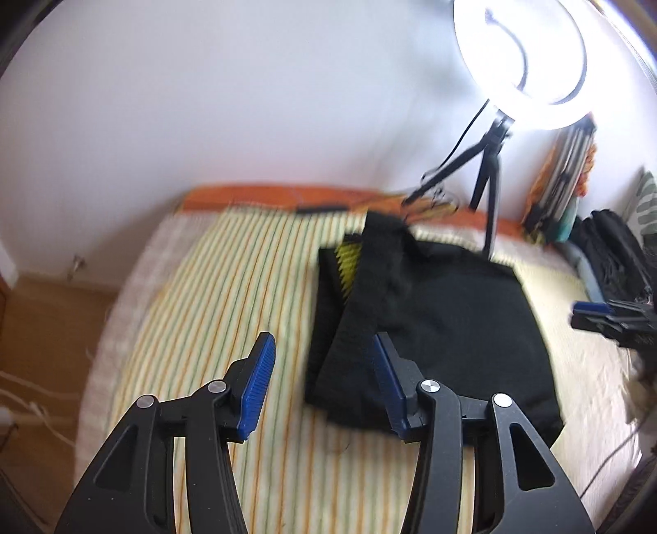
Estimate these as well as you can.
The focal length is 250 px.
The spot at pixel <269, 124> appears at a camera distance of 12.8in.
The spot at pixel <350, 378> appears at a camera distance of 6.4in.
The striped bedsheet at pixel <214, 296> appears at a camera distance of 9.2in.
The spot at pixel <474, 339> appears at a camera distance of 8.4in.
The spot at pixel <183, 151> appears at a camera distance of 13.5in.
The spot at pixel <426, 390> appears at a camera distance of 2.8in.
